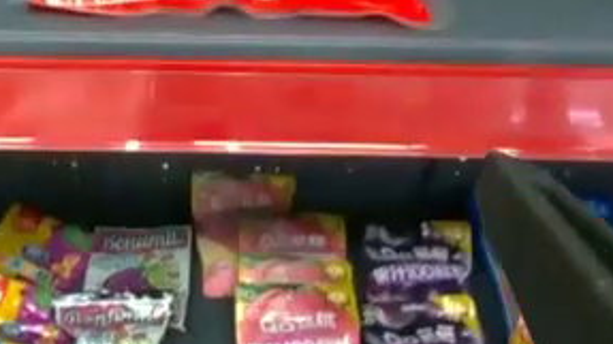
From the viewpoint of this photo, the surface at [20, 20] is 0.297 m away.
distance from the surface at [180, 266] to the surface at [411, 107] is roughly 0.442 m
The surface at [549, 120] has a depth from the camera of 0.329 m.
Along the camera's viewing axis, the surface at [75, 340] is 0.609 m out.
Of the surface at [586, 75] and the surface at [368, 199], the one sitting further away is the surface at [368, 199].
Depth-wise, the surface at [180, 266] exceeds the surface at [411, 107] by 0.389 m.
A string stretched from the surface at [368, 199] to the surface at [20, 20] would measure 0.542 m.
The Euclidean distance from the surface at [586, 75] to the surface at [549, 120] measures 0.023 m.
